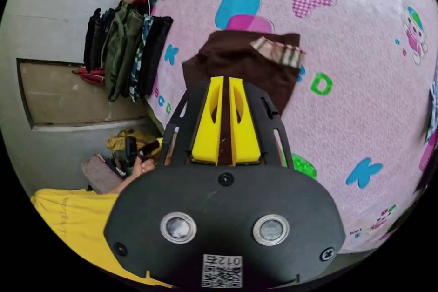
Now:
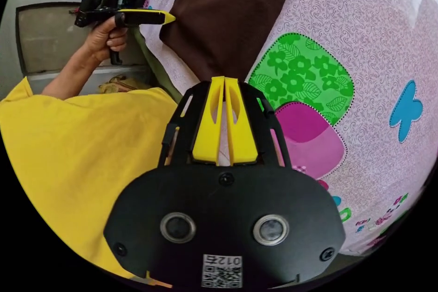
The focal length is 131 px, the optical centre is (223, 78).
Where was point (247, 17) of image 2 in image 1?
hidden
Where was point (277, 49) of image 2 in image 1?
hidden
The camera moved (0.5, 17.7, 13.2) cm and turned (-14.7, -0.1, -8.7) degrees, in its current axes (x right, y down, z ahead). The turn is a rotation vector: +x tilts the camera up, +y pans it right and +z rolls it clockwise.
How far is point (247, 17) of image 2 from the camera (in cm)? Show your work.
In image 1: hidden, so can't triangulate
Depth by eye ≈ 18.5 cm
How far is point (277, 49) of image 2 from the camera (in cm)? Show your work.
In image 1: hidden, so can't triangulate
Depth by eye ≈ 17.8 cm
